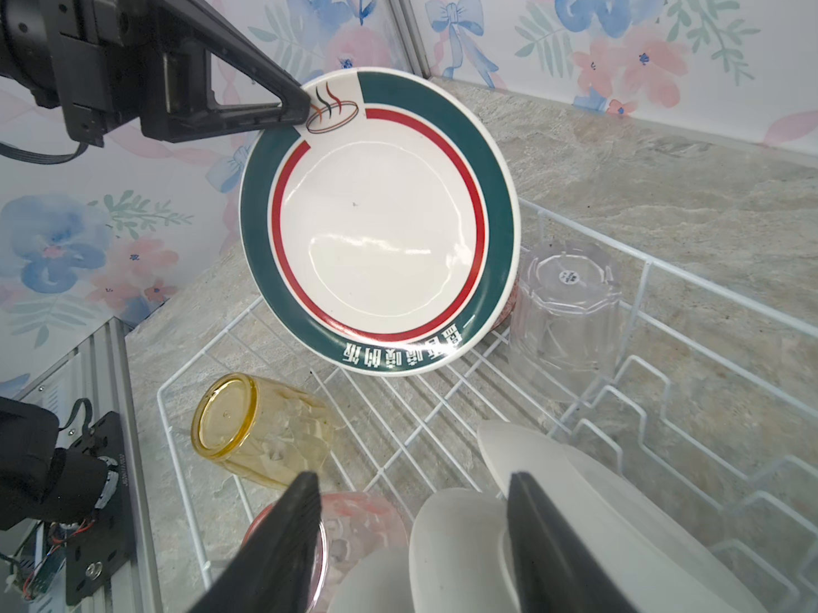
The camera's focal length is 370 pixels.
Compared to the yellow tumbler, is the white plate at pixel (381, 222) more to the left or to the right in this photo?
right
The yellow tumbler won't move. To reach it, does the white plate at pixel (381, 222) go up or down in the image?
down
